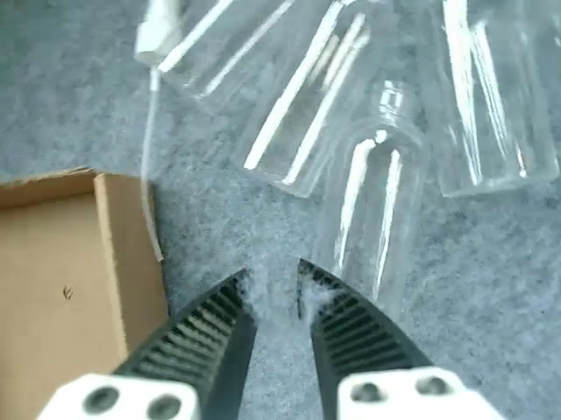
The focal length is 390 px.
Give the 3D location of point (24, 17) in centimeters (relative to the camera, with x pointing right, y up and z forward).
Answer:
(-16.4, 12.3, 25.2)

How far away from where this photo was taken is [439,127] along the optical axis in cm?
18.3

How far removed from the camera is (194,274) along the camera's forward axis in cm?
22.0

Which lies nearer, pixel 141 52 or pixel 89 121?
pixel 141 52

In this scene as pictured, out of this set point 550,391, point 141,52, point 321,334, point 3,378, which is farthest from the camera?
point 3,378

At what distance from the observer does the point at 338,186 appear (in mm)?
196

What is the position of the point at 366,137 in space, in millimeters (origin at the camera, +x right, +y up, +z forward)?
(42, 35, 192)

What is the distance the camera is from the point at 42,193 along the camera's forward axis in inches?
9.06

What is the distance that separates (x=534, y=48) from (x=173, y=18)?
0.173 m

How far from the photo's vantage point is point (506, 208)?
17.6 cm

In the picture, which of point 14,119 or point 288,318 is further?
point 14,119

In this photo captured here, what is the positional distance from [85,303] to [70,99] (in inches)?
4.87

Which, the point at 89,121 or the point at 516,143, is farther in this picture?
the point at 89,121

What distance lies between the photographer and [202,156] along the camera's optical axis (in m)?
0.217

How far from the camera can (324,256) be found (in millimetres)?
199

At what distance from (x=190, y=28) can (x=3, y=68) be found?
0.136 metres

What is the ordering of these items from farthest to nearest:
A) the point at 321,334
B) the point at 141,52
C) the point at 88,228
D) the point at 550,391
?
1. the point at 88,228
2. the point at 141,52
3. the point at 550,391
4. the point at 321,334

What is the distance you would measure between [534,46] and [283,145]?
12.0 cm

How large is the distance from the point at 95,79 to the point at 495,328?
0.251 meters

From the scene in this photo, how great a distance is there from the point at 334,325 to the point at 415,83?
13.3 cm

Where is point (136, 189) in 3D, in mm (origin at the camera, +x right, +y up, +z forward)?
(-74, 10, 204)

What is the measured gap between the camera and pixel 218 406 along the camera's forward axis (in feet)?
0.281

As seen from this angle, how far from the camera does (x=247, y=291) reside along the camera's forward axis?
0.117 meters
